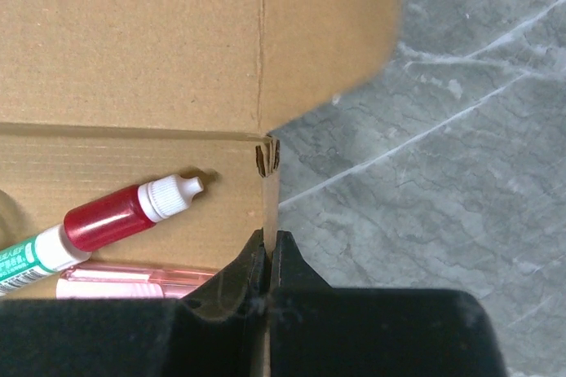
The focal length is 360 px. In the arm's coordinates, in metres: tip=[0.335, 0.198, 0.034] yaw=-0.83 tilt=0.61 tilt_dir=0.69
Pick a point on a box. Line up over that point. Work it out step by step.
Box: pixel (103, 95)
Going straight down, the gripper lands at: (275, 218)
Offset right in the image ≈ -0.070 m
Offset up in the image ≈ 0.058 m
Image right, in the arm's axes = (cos(yaw), sin(yaw)) = (cos(-0.83), sin(-0.83)) = (0.675, -0.738)
Image up, in the arm's axes = (-sin(yaw), cos(yaw)) = (0.738, 0.675)
Move = offset right × image right + offset up × image up = -0.070 × (0.675, -0.738) + 0.058 × (0.738, 0.675) = (-0.004, 0.091) m
New position = tip + move = (0.335, 0.198) + (-0.004, 0.091) = (0.331, 0.289) m
Distance to move = √((-0.004)² + 0.091²) = 0.091 m
Lined up before moving (within 0.02 m)? 0.091 ≥ 0.02, so no
